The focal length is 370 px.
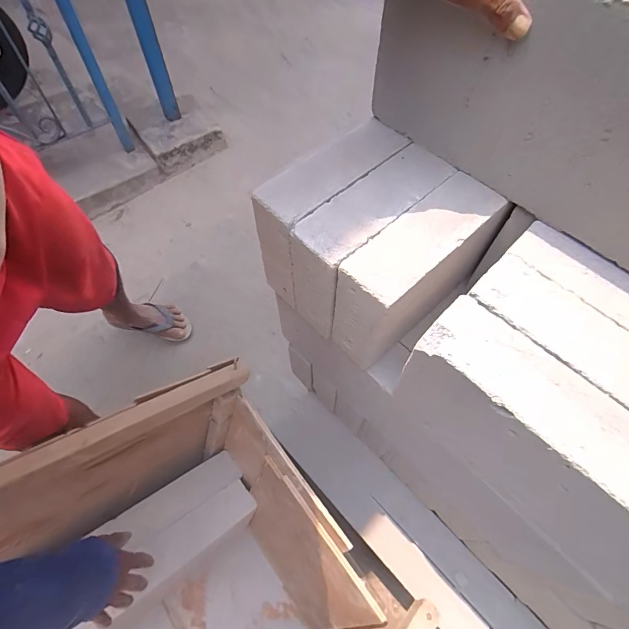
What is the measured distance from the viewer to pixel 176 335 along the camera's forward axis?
1.225m

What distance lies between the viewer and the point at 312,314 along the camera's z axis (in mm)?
561

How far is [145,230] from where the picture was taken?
4.956ft

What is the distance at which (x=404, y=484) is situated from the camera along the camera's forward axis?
2.705 feet

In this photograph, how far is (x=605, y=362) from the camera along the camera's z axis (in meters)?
0.351

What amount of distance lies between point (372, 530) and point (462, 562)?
18.4cm

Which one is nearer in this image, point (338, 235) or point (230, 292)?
point (338, 235)

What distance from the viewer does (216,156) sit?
1584 millimetres

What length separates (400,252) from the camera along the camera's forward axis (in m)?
0.415

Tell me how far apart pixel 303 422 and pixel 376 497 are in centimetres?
24.1

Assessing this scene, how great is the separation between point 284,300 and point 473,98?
0.368 m

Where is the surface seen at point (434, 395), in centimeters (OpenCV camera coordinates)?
(16.2, 11.0, 50.5)

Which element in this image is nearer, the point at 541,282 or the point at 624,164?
the point at 624,164

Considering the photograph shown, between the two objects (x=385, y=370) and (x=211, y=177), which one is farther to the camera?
(x=211, y=177)

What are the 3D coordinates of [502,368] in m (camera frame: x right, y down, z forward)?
(0.176, 0.050, 0.349)

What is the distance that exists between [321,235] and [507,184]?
227 mm

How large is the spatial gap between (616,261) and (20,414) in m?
0.874

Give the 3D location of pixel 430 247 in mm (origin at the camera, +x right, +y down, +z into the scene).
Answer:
(129, -75, 418)

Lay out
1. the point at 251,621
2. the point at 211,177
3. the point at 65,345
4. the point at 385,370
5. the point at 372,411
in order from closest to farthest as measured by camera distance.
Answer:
1. the point at 385,370
2. the point at 372,411
3. the point at 251,621
4. the point at 65,345
5. the point at 211,177

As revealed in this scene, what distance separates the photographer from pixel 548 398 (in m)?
0.335

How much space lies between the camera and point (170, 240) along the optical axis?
149.6 cm

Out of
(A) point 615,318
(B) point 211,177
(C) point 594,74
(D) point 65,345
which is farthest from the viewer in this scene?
(B) point 211,177

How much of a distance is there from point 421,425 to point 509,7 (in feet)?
1.521
